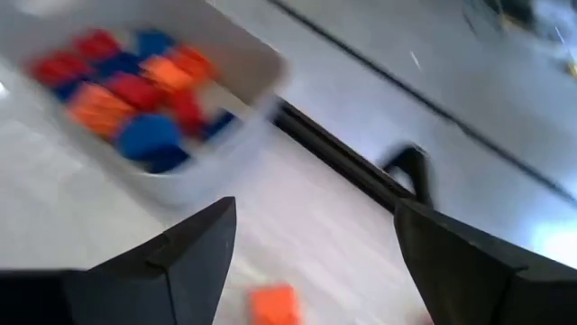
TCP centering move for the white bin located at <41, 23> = 20.8 centimetres to the left and 7.8 centimetres up
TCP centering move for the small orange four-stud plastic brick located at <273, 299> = 2.1 centimetres to the left and 10.8 centimetres down
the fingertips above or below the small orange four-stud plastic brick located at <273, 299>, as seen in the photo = above
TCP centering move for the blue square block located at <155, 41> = 13.8 centimetres to the left and 6.5 centimetres up
